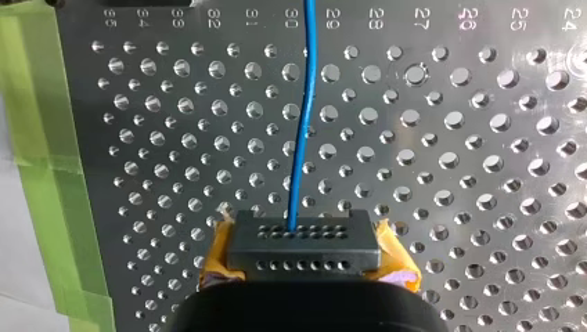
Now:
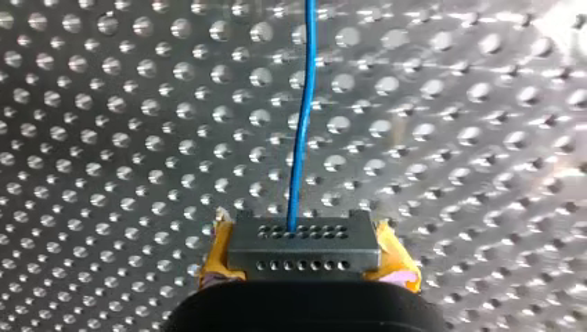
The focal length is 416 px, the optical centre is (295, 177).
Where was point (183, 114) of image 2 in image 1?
[488, 166]
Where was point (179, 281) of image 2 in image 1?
out of view
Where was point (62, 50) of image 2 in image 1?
[355, 102]
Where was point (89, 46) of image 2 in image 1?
[389, 97]
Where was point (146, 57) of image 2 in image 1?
[457, 108]
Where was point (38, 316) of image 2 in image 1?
out of view
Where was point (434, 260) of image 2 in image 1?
out of view
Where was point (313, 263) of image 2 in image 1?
moved
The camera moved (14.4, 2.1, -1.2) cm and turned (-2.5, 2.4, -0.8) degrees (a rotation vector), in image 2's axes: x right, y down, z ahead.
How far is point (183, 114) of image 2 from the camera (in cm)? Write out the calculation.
Same point in image 1: (488, 166)
Lens distortion: small
Without the rotation = (488, 166) rotated by (2.5, -2.4, 0.8) degrees = (468, 151)
Parallax in x = 468 - 183 = 285 px
Pixels from centre = 468 - 295 = 173 px
Depth = (focal length × move right - pixels from centre × move ahead) / parallax = (416 × 14.4 - 173 × (-1.2)) / 285 = (5990.4 - (-207.6)) / 285 = 6198 / 285 = 21.7 cm
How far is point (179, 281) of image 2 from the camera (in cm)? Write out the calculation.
Same point in image 1: out of view, so can't triangulate
Depth ≈ 26.6 cm
